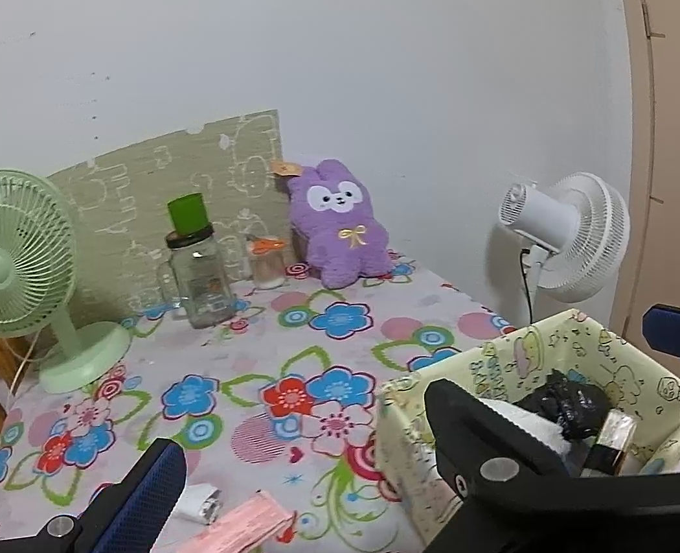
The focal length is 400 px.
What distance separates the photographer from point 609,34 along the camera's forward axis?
820mm

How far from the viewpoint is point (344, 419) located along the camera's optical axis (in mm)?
362

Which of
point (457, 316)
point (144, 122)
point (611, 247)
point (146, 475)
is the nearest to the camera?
point (146, 475)

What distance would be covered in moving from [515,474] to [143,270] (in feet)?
2.262

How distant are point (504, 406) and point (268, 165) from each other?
0.556 meters

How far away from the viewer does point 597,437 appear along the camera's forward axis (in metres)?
0.205

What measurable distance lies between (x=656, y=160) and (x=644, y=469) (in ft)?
3.743

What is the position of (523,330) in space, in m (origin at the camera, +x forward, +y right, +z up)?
(0.285, 0.143, -0.039)

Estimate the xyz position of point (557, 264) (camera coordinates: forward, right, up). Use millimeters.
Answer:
(746, 451, 36)

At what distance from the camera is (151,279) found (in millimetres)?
646

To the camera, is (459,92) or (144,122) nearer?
(144,122)

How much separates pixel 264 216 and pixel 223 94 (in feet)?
0.748

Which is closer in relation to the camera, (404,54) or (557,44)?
(404,54)

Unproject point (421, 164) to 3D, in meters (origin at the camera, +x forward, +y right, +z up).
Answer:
(0.772, 0.162, 0.227)

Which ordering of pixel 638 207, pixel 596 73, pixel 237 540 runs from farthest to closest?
pixel 638 207
pixel 596 73
pixel 237 540

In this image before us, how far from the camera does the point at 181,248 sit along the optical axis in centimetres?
52.0

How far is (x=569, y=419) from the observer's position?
23.9 centimetres

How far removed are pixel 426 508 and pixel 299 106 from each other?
2.073 ft

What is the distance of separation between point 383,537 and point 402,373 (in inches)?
7.65

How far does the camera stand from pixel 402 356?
44.1 centimetres

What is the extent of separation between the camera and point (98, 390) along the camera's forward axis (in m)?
0.452

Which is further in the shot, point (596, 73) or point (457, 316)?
point (596, 73)

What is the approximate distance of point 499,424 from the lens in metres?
0.076
